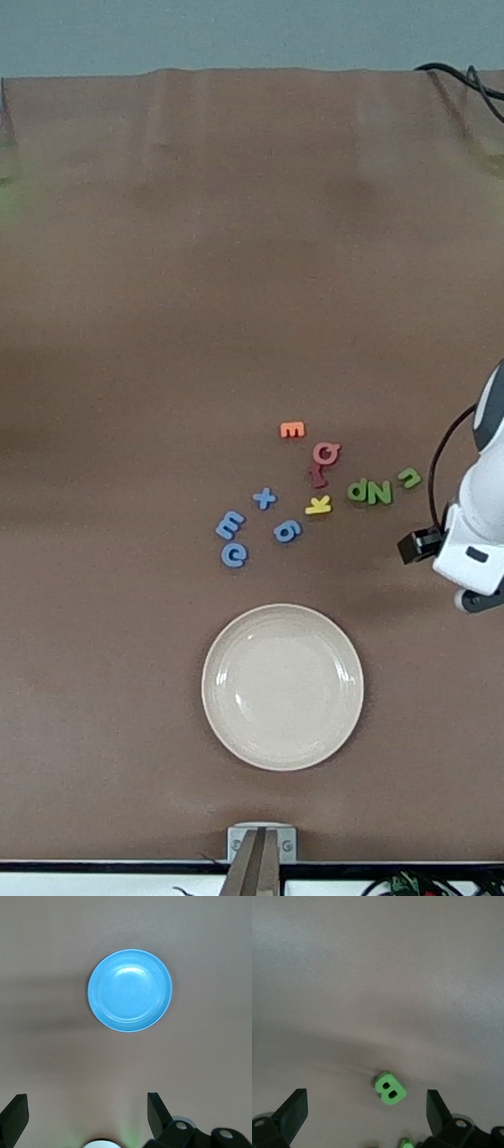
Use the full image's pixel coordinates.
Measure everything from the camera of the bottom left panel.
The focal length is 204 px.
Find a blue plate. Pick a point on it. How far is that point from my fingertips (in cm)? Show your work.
Where the fingertips would meet: pixel (87, 1096), depth ≈ 16.4 cm
Blue plate: pixel (130, 990), depth ≈ 49.3 cm
Forward = object depth − fingertip depth = 49.3 − 16.4 = 32.9 cm
Right of the fingertips ≈ 8.3 cm
Down from the fingertips ≈ -13.7 cm
Distance = √(forward² + right² + down²) = √(32.9² + 8.3² + (-13.7)²) = 36.6 cm
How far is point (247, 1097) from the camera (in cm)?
59.5
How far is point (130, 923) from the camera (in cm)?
44.8
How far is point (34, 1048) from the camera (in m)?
0.56
